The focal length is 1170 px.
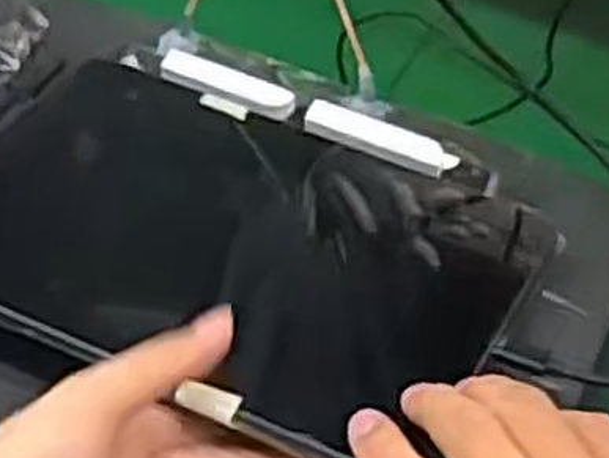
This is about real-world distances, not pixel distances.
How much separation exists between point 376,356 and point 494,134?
6.91 inches

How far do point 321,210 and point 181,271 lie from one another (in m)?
0.069

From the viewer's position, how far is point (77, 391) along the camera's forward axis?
400 mm

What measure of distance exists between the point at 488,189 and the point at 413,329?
0.114 metres

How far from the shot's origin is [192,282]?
49.4cm

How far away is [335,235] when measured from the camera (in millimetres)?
510

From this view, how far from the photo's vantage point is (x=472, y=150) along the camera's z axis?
576 millimetres

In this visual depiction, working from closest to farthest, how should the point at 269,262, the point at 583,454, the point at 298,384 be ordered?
the point at 583,454, the point at 298,384, the point at 269,262

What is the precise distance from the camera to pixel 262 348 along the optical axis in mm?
464

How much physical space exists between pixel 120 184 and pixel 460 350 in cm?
17.6

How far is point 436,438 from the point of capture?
40.1 cm

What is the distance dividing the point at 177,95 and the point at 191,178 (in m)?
0.065

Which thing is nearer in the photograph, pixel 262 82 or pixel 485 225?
pixel 485 225

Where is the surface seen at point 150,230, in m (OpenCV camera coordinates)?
(-0.067, 0.001, 0.518)

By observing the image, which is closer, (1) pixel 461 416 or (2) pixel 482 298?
(1) pixel 461 416

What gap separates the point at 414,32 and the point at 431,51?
0.050 feet

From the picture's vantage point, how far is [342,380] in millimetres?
451

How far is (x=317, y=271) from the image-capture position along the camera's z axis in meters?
0.494

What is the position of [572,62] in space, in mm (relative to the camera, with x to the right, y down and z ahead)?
(184, -115, 800)

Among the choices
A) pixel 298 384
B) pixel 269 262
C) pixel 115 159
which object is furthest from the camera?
pixel 115 159

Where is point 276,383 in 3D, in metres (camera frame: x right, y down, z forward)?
(-0.011, 0.059, 0.451)

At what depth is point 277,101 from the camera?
1.919 ft

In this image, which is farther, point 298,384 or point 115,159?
point 115,159
